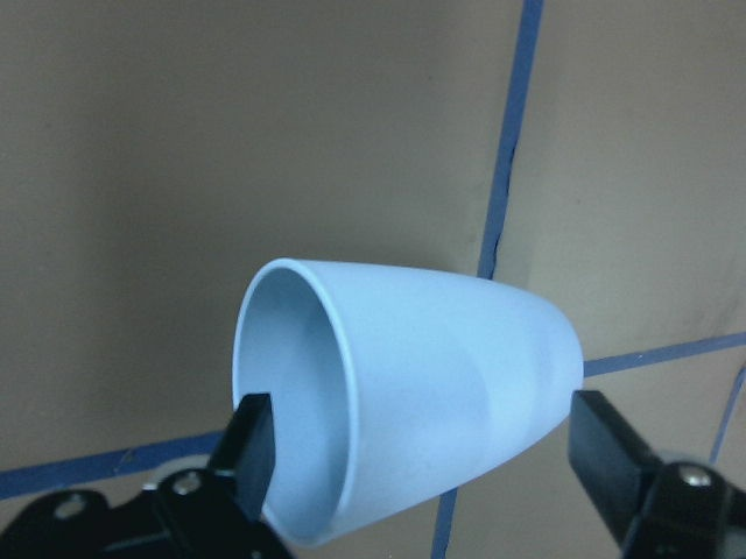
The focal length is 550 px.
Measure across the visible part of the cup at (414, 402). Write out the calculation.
Physical span ≈ 6.6 cm
Edge pixels: (377, 266), (439, 493)
Span in pixels = √((439 - 377)² + (493 - 266)²) = 235 px
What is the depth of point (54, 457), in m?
0.171
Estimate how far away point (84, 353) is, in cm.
16.7
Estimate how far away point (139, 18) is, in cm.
14.8
